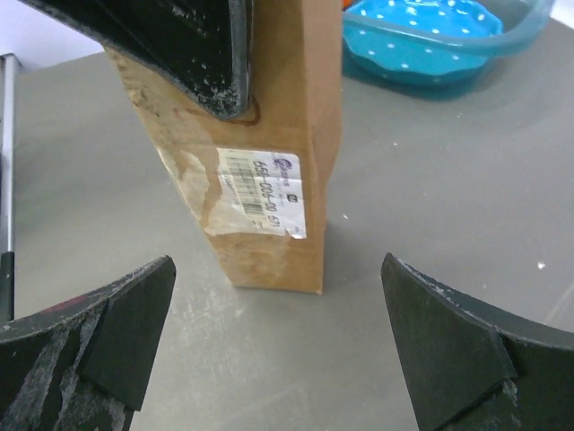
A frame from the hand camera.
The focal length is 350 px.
- How far is pixel column 145, row 20 from where the picture was taken? Roughly is fine. Tell me briefly.
- About 9cm.
- What is the depth value of pixel column 415, row 154? Roughly is fine. Tell me briefly.
- 35cm, roughly.
- How far does pixel column 496, row 29 lie from the point of view of this shot? Roughly is fine. Tell me briefly.
- Pixel column 496, row 29 sits about 43cm away.
- which one is more distant pixel column 54, row 394 or pixel column 324, row 356
Tell me briefly.
- It's pixel column 324, row 356.
- Is it pixel column 364, row 247 or pixel column 521, row 80 that's farther from the camera? Tell me briefly.
- My answer is pixel column 521, row 80.
